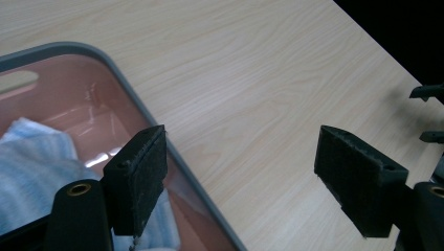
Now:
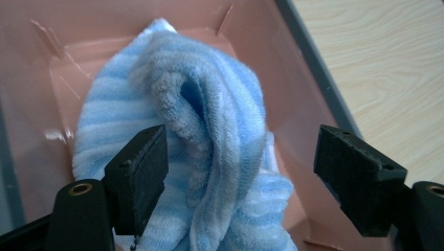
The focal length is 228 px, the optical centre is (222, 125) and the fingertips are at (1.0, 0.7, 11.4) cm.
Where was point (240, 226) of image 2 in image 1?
out of view
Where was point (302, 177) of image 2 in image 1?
[201, 225]
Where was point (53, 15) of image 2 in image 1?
out of view
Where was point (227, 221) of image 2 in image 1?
out of view
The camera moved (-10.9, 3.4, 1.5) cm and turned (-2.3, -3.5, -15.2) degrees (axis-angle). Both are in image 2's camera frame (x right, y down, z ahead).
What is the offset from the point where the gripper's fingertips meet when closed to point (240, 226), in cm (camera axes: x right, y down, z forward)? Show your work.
Match in image 1: out of view, so can't triangulate
Estimated depth ≈ 12.3 cm
Right of the camera = (x - centre x) * depth / focal length = (240 - 222) * 12.3 / 228 = 1.0 cm
Down from the camera = (y - centre y) * depth / focal length = (226 - 125) * 12.3 / 228 = 5.4 cm
From the fingertips = (right, down, depth) - fingertips = (1.0, 5.4, 12.3) - (1.0, 0.7, 11.4) = (0.0, 4.7, 0.9) cm
Between the fingers? no
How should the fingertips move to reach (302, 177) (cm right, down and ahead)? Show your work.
Match in image 1: (201, 225)
Lens distortion: small
With the camera's turn undone = (201, 225) rotated by (2.3, 3.5, 15.2) degrees = (191, 207)
Parallax in x = 191 - 302 = -111 px
Pixels from centre = 191 - 222 = -31 px
Depth = (focal length * move right - pixels from centre * move ahead) / parallax = (228 * (-10.9) - (-31) * 1.5) / (-111) = (-2485.2 - (-46.5)) / (-111) = -2438.7 / (-111) = 22.0 cm
Right of the camera = (x - centre x) * depth / focal length = (302 - 222) * 22.0 / 228 = 7.7 cm
Down from the camera = (y - centre y) * depth / focal length = (177 - 125) * 22.0 / 228 = 5.0 cm
From the fingertips = (right, down, depth) - fingertips = (7.7, 5.0, 22.0) - (1.0, 0.7, 11.4) = (6.7, 4.3, 10.6) cm
Between the fingers? no
